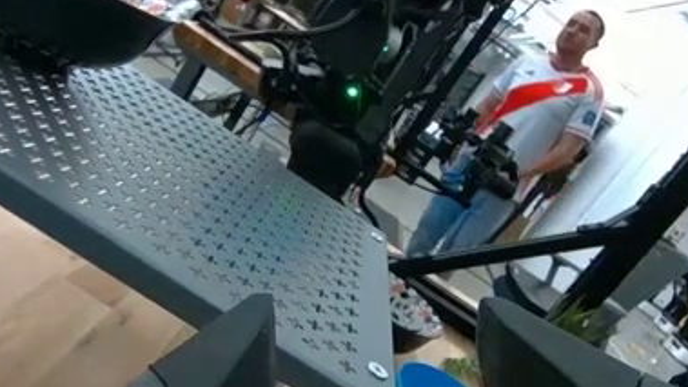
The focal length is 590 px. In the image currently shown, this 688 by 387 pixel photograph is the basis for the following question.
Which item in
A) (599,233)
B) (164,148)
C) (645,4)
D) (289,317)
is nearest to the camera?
(289,317)

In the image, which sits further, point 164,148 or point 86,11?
point 164,148

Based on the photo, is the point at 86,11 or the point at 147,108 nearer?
the point at 86,11

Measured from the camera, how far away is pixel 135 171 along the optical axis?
0.27 m

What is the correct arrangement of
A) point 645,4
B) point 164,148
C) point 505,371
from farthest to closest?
1. point 645,4
2. point 164,148
3. point 505,371

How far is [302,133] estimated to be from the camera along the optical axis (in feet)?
1.75

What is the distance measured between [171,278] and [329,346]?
0.227 feet

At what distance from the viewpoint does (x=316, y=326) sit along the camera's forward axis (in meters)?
0.24

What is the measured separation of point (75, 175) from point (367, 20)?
1.022 ft

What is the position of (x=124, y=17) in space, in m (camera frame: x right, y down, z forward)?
(-0.104, -0.083, 0.281)

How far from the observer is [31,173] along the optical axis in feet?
0.71

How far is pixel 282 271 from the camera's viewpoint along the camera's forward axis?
0.27 m

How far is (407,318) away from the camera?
0.63 m

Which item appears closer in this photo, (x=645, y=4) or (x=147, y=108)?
(x=147, y=108)

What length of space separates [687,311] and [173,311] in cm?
405.3

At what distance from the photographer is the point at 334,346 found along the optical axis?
238 mm

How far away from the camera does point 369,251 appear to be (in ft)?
1.26

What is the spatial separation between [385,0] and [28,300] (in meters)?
0.34

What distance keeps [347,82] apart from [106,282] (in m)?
0.28

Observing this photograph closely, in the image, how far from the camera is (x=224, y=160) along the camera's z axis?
0.36 m

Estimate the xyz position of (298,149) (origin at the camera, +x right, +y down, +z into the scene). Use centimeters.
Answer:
(-4.1, -3.9, 53.9)

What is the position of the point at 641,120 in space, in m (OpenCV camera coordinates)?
(1.950, -0.473, 3.890)

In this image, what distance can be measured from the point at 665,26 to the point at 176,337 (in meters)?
4.37
